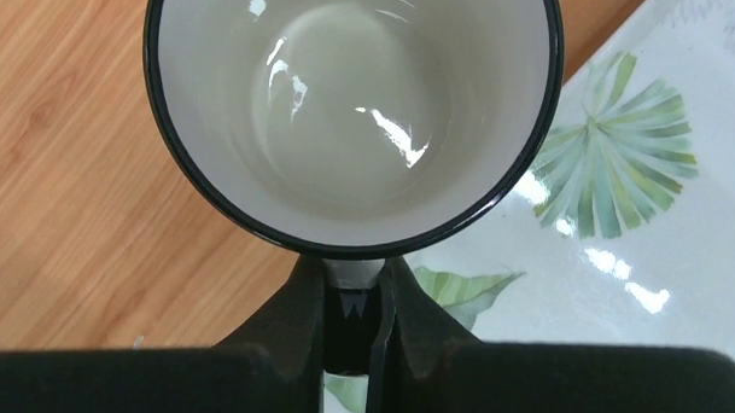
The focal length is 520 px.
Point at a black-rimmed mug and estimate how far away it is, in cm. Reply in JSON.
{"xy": [354, 45], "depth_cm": 13.9}
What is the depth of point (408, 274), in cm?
11.3
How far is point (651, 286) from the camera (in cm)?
20.0
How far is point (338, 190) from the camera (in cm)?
13.7
